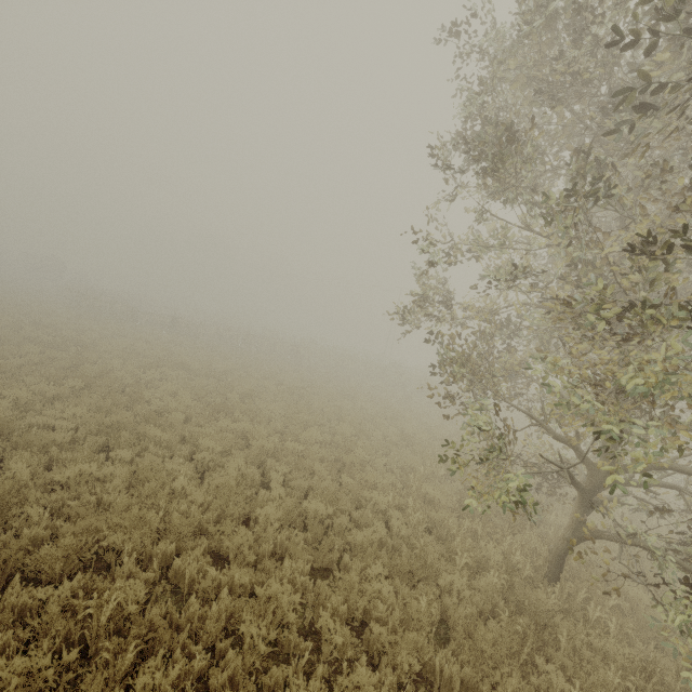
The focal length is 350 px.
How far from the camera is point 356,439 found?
1289 centimetres

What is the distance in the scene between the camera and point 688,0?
7.82 ft

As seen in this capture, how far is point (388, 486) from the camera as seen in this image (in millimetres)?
9266

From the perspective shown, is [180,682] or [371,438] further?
[371,438]

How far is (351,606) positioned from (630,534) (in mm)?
4715

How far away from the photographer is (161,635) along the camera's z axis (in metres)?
4.00

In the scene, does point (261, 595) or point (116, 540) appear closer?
point (261, 595)

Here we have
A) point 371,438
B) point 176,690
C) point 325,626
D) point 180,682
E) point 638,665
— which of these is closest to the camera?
point 176,690

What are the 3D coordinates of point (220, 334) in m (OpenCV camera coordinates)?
(-10.96, -0.99, 30.11)

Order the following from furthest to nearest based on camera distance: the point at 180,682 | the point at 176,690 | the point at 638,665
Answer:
the point at 638,665
the point at 180,682
the point at 176,690

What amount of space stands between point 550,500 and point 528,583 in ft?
17.6

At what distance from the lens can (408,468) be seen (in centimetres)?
1112

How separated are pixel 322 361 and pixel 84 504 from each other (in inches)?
1063

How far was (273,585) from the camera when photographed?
15.4ft

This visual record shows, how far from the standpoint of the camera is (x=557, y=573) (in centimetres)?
674

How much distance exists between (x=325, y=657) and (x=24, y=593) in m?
3.81

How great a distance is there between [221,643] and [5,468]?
5311mm

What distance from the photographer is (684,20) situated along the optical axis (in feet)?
13.5

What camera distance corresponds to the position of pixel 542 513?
924 cm

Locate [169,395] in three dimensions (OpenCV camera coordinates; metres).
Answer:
(-6.59, 1.83, 12.89)

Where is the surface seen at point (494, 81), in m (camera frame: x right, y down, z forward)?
(2.51, -4.47, 5.85)
